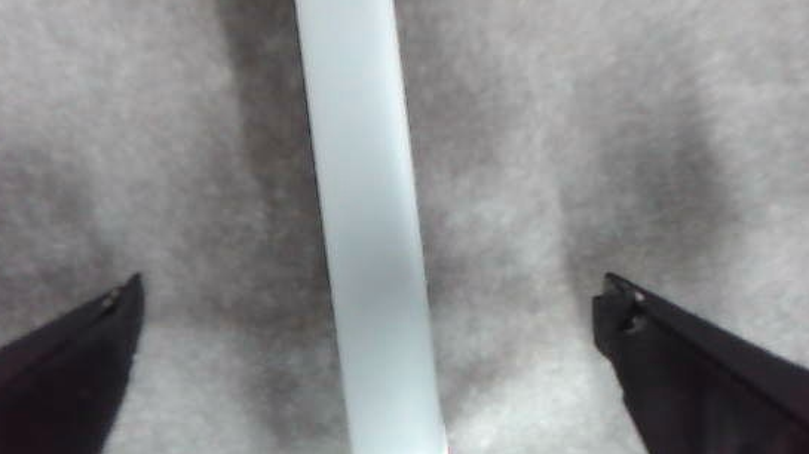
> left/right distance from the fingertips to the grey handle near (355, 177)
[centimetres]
left 0.3 centimeters
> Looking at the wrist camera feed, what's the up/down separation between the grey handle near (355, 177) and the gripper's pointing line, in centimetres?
up 2.6 centimeters
